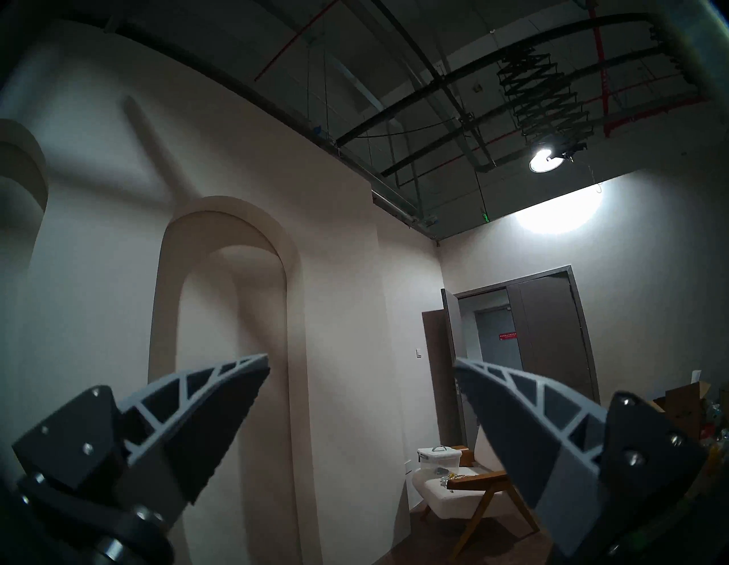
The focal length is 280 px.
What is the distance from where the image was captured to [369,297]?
2.191m

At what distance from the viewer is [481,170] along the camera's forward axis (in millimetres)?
4329

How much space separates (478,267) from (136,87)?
12.348 feet

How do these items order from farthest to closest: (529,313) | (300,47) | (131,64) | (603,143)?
(603,143) > (529,313) > (300,47) > (131,64)

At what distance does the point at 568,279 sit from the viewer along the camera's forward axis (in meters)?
2.801

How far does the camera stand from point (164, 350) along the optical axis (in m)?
1.179

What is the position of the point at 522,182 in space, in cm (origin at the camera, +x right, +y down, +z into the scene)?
(260.9, -158.4, 418.1)

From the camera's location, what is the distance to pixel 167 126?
1238mm

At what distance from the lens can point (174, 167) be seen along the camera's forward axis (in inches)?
48.68

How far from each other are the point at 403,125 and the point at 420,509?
435.9 centimetres

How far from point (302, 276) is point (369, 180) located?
1516 mm

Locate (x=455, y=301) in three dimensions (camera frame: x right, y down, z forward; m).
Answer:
(1.202, 0.256, 3.475)

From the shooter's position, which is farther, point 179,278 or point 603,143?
point 603,143

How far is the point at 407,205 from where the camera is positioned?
3.376m

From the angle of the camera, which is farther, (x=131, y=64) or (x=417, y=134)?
(x=417, y=134)

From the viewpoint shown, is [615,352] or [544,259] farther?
[544,259]

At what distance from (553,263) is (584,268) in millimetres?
335

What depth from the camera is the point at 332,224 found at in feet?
6.781

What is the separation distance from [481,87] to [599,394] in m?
3.712

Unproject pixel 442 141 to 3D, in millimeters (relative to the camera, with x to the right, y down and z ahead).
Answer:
(992, -1697, 3233)

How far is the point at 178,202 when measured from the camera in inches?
48.18

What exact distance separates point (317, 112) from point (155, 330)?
117.48 inches

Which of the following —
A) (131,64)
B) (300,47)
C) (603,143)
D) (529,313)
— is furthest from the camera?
(603,143)
